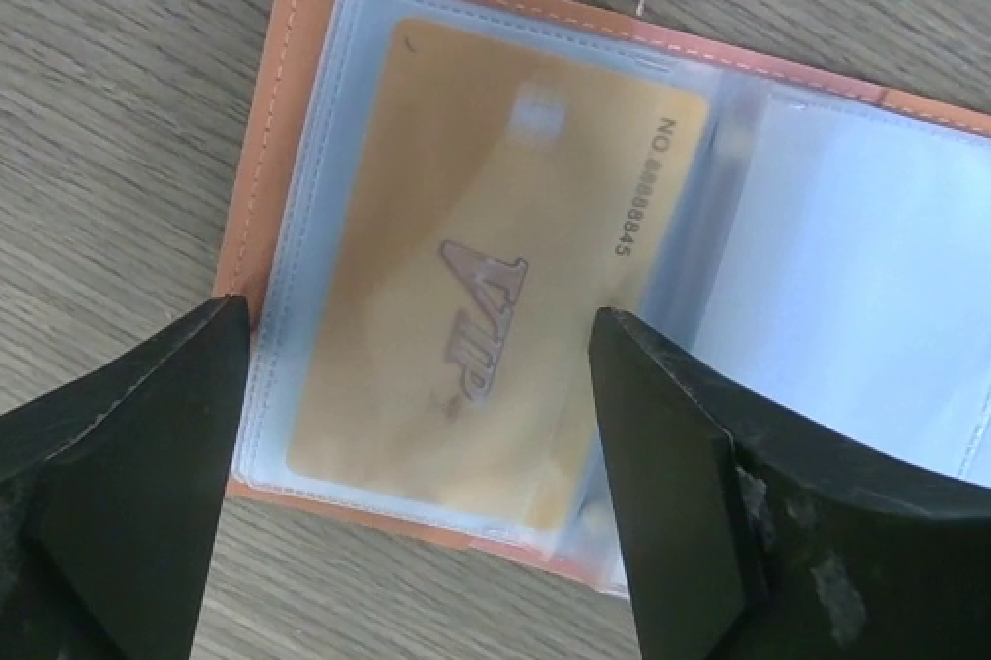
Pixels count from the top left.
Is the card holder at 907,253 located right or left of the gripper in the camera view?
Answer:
right
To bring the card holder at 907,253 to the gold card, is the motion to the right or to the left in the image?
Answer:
left
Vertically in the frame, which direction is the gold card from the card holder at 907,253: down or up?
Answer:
up
